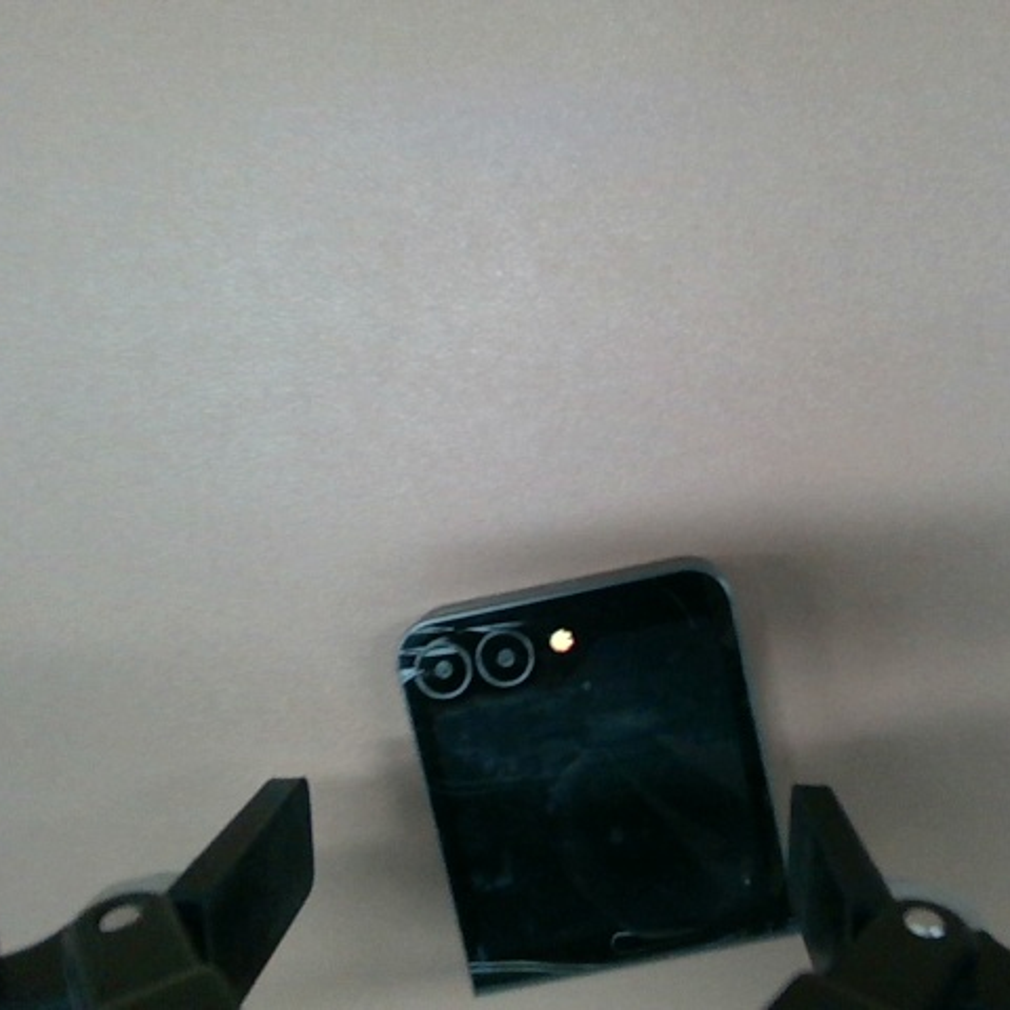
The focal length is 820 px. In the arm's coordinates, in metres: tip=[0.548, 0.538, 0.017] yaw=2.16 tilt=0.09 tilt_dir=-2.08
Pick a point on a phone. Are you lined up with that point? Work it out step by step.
Phone: pixel (590, 741)
Going straight down, the gripper lands at: (560, 792)
Offset right in the picture ≈ 0.006 m
Offset up in the picture ≈ 0.011 m
Picture right, in the arm's axes = (cos(yaw), sin(yaw)) = (cos(2.16), sin(2.16)) = (-0.556, 0.831)
Picture up, in the arm's axes = (-sin(yaw), cos(yaw)) = (-0.831, -0.556)
Move = offset right × picture right + offset up × picture up = 0.006 × (-0.556, 0.831) + 0.011 × (-0.831, -0.556) = (-0.012, -0.001) m
Goal = tip + move = (0.548, 0.538) + (-0.012, -0.001) = (0.536, 0.537) m
Length of the move = √((-0.012)² + (-0.001)²) = 0.012 m
Lined up (within 0.02 m)? 0.012 < 0.02, so yes
